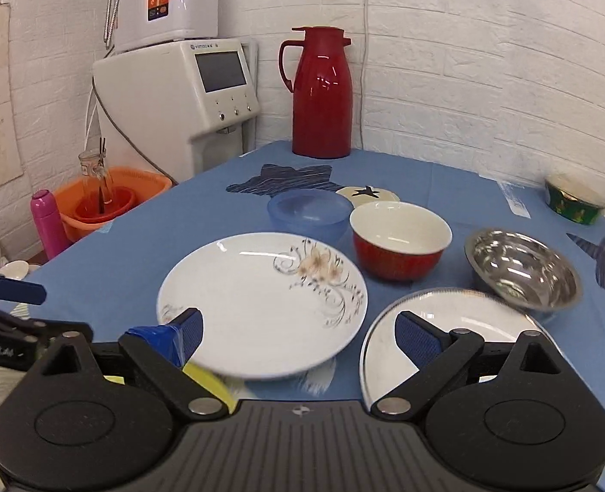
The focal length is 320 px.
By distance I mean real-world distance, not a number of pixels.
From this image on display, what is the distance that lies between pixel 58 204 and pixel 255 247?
0.686m

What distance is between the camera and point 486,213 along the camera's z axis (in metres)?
0.475

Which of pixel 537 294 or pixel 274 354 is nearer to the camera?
pixel 274 354

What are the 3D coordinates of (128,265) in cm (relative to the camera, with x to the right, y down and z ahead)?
(-20.6, 2.5, 34.1)

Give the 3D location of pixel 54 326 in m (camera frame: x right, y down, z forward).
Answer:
(-0.157, 0.053, 0.155)

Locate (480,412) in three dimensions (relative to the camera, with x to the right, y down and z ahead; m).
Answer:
(0.035, 0.033, 0.050)

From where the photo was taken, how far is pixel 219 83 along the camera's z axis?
0.663 m

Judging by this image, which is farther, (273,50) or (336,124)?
(273,50)

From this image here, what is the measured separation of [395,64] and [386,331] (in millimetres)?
629

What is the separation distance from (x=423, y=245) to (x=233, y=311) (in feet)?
0.708

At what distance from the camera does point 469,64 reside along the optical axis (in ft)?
1.799

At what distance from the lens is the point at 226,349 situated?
0.251m

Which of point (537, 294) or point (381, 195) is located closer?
point (537, 294)

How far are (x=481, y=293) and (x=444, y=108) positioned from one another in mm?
530

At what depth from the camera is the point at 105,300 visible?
0.290 meters

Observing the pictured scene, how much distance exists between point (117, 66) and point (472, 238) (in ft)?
2.888

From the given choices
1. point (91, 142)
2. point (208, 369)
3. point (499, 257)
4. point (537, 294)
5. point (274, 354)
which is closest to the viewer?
point (208, 369)

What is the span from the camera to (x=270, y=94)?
78.7 centimetres

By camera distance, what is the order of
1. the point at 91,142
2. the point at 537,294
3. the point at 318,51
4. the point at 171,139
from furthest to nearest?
the point at 91,142
the point at 171,139
the point at 318,51
the point at 537,294

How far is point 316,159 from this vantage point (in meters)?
0.667

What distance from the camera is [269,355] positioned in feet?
0.807

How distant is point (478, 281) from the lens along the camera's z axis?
279 millimetres

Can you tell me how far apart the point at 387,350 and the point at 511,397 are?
188mm
